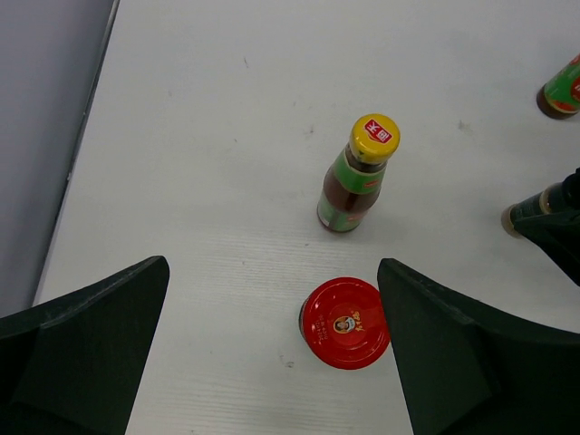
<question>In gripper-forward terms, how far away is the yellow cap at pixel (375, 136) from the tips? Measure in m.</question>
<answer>0.107 m</answer>
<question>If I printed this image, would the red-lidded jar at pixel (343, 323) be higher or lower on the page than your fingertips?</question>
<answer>lower</answer>
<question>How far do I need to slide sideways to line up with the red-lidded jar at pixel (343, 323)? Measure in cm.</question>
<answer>right: 4.6 cm</answer>
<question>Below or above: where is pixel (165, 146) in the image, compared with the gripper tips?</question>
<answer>above</answer>
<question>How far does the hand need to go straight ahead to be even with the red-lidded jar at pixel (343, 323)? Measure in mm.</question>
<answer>24 mm</answer>
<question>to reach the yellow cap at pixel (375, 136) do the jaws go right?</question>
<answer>yes</answer>
